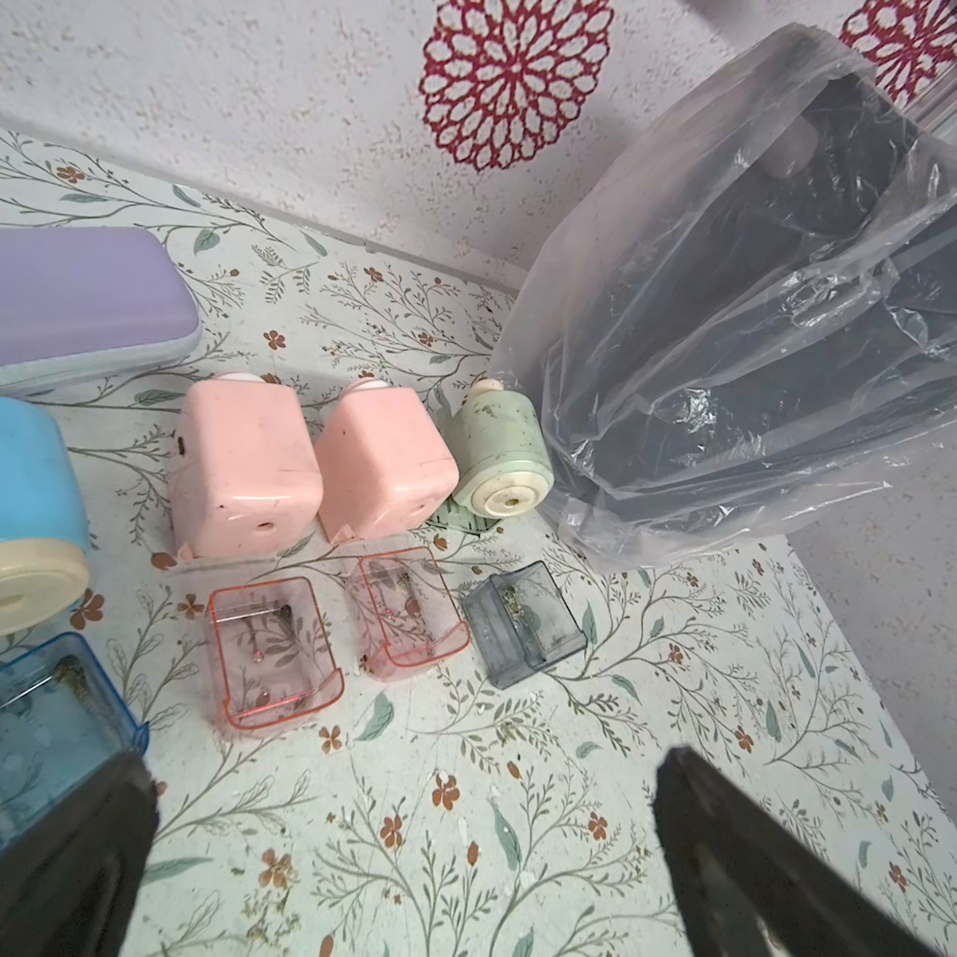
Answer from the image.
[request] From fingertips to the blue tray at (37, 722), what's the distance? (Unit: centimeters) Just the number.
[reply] 19.3
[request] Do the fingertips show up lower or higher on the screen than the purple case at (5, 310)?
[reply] Lower.
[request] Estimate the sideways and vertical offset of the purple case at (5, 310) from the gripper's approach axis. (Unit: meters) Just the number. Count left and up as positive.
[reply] +0.188, +0.040
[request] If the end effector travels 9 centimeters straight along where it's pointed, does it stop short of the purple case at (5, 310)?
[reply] Yes.
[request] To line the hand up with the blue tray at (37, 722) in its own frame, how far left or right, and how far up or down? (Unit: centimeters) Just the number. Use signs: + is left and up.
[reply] +14.9, -8.9
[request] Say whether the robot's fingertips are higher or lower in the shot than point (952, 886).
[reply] Higher.
